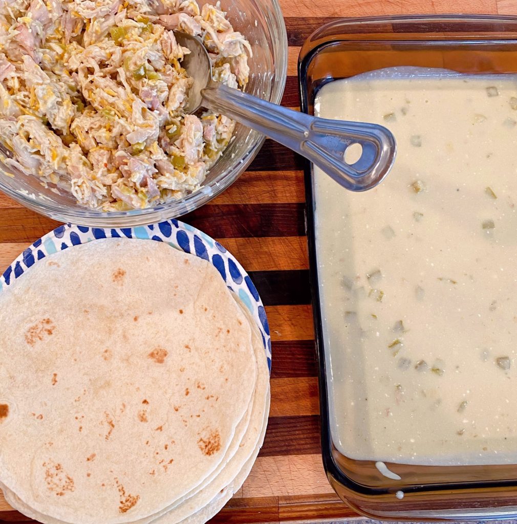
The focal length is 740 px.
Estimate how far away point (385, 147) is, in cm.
51.0
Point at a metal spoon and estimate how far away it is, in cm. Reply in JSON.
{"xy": [294, 125], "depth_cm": 53.3}
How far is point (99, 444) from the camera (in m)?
0.63
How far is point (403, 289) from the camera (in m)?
0.68
